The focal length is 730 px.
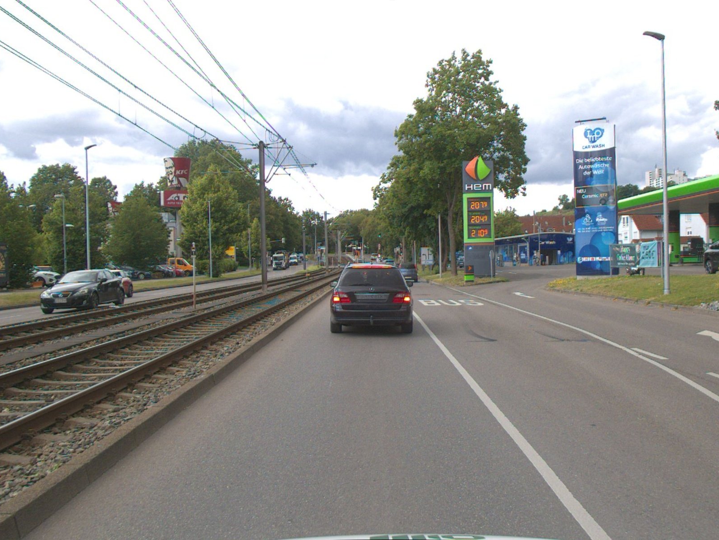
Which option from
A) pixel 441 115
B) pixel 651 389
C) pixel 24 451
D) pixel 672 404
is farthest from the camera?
pixel 441 115

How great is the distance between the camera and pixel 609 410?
25.1 ft

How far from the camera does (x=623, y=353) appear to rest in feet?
40.5

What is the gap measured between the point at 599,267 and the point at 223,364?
29.0 meters

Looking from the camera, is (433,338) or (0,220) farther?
(0,220)

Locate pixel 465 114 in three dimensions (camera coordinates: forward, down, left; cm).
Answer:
(5111, -1049, -753)

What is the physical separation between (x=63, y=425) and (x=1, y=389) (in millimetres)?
2540

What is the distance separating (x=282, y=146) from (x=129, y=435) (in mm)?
31790

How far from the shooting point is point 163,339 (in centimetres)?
1503

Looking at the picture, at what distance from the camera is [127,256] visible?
75.1 m

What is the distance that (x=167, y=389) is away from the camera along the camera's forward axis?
857 centimetres

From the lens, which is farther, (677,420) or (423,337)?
(423,337)

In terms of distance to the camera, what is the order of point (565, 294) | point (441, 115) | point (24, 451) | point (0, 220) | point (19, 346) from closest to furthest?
point (24, 451) → point (19, 346) → point (565, 294) → point (0, 220) → point (441, 115)

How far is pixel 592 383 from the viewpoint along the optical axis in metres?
9.31

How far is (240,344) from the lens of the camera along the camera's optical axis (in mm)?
12569

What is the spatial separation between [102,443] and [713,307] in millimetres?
17145

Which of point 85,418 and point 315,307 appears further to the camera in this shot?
point 315,307

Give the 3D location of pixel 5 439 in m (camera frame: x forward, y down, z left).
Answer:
(5.85, 1.27, 2.79)

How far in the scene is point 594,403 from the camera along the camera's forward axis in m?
7.99

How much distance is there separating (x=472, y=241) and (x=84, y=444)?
143ft

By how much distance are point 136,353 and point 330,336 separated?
14.0ft

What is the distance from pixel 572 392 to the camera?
8.68 meters

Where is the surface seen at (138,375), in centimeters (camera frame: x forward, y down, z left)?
(907, 124, 272)
